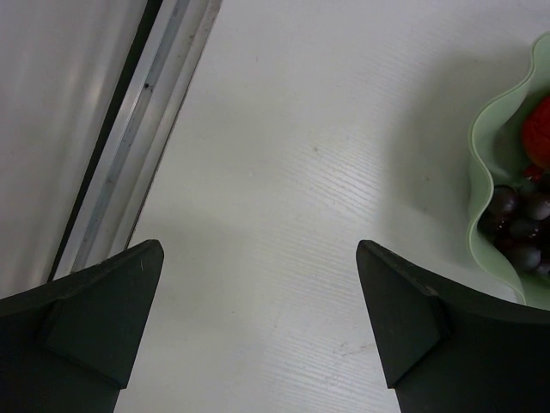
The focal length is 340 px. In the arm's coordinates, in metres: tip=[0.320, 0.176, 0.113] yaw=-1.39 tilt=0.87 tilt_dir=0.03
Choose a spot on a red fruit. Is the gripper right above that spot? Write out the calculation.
Red fruit: pixel (540, 132)
Going straight down, the gripper lands at: (238, 230)
Gap right in the image ≈ 0.225 m
Gap up in the image ≈ 0.073 m
Image right, in the arm's axes = (cos(yaw), sin(yaw)) = (cos(-1.39), sin(-1.39)) = (0.180, -0.984)
Image up, in the arm's axes = (-sin(yaw), cos(yaw)) = (0.984, 0.180)
Move = gap right × image right + gap up × image up = 0.225 × (0.180, -0.984) + 0.073 × (0.984, 0.180) = (0.112, -0.208) m
Goal = tip + move = (0.320, 0.176) + (0.112, -0.208) = (0.432, -0.032) m
Length of the move = √(0.112² + (-0.208)²) = 0.236 m
Lined up (within 0.02 m)? 0.236 ≥ 0.02, so no
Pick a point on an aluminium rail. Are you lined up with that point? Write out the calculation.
Aluminium rail: pixel (142, 120)
Going straight down, the gripper lands at: (238, 230)
Gap right in the image ≈ -0.067 m
Gap up in the image ≈ 0.078 m
Image right, in the arm's axes = (cos(yaw), sin(yaw)) = (cos(-1.39), sin(-1.39)) = (0.180, -0.984)
Image up, in the arm's axes = (-sin(yaw), cos(yaw)) = (0.984, 0.180)
Move = gap right × image right + gap up × image up = -0.067 × (0.180, -0.984) + 0.078 × (0.984, 0.180) = (0.065, 0.080) m
Goal = tip + move = (0.320, 0.176) + (0.065, 0.080) = (0.385, 0.256) m
Length of the move = √(0.065² + 0.080²) = 0.103 m
Lined up (within 0.02 m)? 0.103 ≥ 0.02, so no
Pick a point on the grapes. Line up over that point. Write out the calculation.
Grapes: pixel (516, 225)
Going straight down, the gripper lands at: (238, 230)
Gap right in the image ≈ 0.201 m
Gap up in the image ≈ 0.003 m
Image right, in the arm's axes = (cos(yaw), sin(yaw)) = (cos(-1.39), sin(-1.39)) = (0.180, -0.984)
Image up, in the arm's axes = (-sin(yaw), cos(yaw)) = (0.984, 0.180)
Move = gap right × image right + gap up × image up = 0.201 × (0.180, -0.984) + 0.003 × (0.984, 0.180) = (0.039, -0.197) m
Goal = tip + move = (0.320, 0.176) + (0.039, -0.197) = (0.359, -0.021) m
Length of the move = √(0.039² + (-0.197)²) = 0.201 m
Lined up already (within 0.02 m)? 0.201 ≥ 0.02, so no
